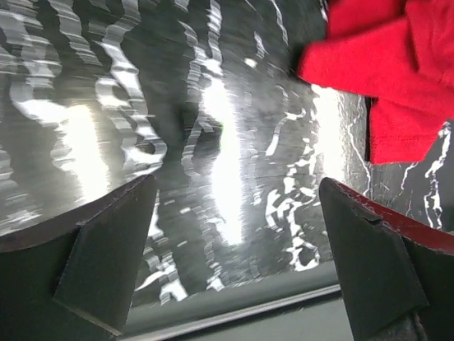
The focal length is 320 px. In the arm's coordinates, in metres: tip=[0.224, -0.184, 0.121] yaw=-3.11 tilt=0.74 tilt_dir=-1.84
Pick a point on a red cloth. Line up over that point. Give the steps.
Red cloth: pixel (409, 48)
Where the gripper would land: (201, 147)
Offset right in the picture ~ 0.178 m
Offset up in the picture ~ 0.084 m
Picture right, in the arm's axes = (cos(yaw), sin(yaw)) = (cos(-3.11), sin(-3.11)) = (-1.000, -0.032)
Picture up, in the arm's axes = (-sin(yaw), cos(yaw)) = (0.032, -1.000)
Move = offset right * picture right + offset up * picture up = 0.178 * (-1.000, -0.032) + 0.084 * (0.032, -1.000) = (-0.175, -0.090) m
New position = tip + move = (0.224, -0.184) + (-0.175, -0.090) = (0.049, -0.274) m
Distance to move = sqrt((-0.175)**2 + (-0.090)**2) = 0.197 m
Lined up already (within 0.02 m)? 0.197 >= 0.02, so no
